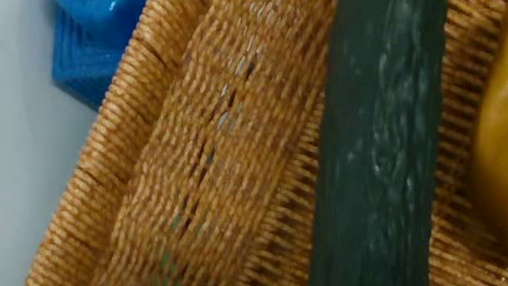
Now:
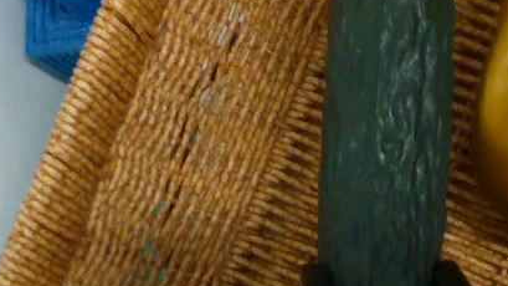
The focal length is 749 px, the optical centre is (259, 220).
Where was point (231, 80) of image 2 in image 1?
[247, 106]
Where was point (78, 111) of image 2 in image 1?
[108, 130]
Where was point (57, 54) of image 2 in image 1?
[82, 78]
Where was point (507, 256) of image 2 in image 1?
[501, 276]
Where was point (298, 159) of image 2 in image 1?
[308, 181]
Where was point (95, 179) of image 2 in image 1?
[119, 194]
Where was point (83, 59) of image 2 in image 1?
[115, 84]
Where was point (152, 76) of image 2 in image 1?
[175, 101]
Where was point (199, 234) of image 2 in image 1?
[213, 248]
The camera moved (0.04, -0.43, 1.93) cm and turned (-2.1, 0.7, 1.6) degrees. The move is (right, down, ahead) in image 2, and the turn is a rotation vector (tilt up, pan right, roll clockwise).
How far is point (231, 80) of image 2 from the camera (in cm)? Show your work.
Match in image 1: (247, 106)
Lens distortion: small
Without the rotation = (247, 106) rotated by (2.1, -0.7, -1.6) degrees = (234, 78)
Shift in x = 234 - 231 = 3 px, too small to triangulate
Depth by eye ~ 26.7 cm
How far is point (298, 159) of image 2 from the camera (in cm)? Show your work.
Match in image 1: (308, 181)
Lens distortion: small
Without the rotation = (308, 181) rotated by (2.1, -0.7, -1.6) degrees = (297, 152)
Shift in y = 152 - 159 = -7 px, too small to triangulate
Depth by eye ~ 28.0 cm
